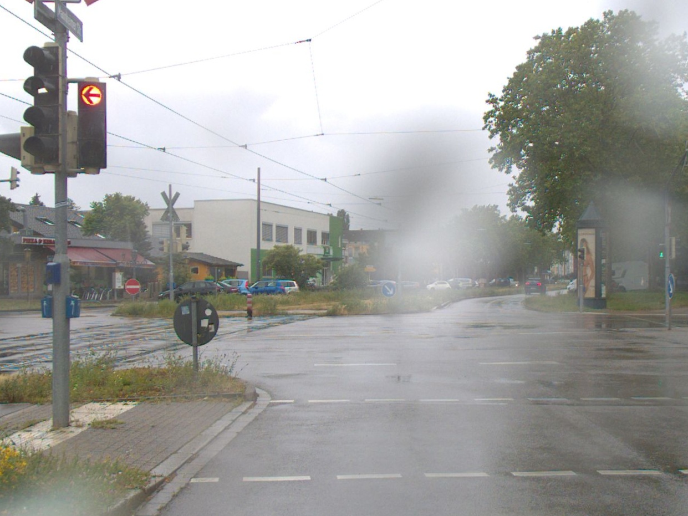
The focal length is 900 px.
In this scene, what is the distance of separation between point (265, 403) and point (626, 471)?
4848mm

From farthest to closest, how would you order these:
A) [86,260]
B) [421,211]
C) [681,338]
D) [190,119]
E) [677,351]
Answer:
[86,260]
[421,211]
[681,338]
[677,351]
[190,119]

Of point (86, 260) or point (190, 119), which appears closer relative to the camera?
point (190, 119)

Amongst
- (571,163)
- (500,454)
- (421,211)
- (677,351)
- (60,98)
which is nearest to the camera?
(500,454)

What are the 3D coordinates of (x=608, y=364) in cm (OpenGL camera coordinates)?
(447, -172, -1492)

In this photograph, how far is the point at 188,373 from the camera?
11268mm

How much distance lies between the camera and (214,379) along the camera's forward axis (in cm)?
1113

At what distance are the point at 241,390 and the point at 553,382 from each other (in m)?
4.58

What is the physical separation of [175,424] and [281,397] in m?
2.44

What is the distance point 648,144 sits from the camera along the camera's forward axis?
48733 mm

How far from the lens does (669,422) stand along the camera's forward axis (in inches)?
370

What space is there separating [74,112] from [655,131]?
4323cm

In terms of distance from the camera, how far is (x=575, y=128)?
49.2m

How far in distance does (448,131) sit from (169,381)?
68.1 ft

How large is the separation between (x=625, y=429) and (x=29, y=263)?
57346mm

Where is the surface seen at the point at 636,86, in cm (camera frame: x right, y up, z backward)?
(1646, 918, -4973)

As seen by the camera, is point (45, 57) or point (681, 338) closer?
point (45, 57)

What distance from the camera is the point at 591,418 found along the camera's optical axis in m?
9.52

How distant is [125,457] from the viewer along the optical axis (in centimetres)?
661

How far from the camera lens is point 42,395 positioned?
11.0 meters

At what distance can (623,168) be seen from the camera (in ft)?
158

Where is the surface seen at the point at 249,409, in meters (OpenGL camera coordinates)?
(-1.06, -1.62, -10.03)

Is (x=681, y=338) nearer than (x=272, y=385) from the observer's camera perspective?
No
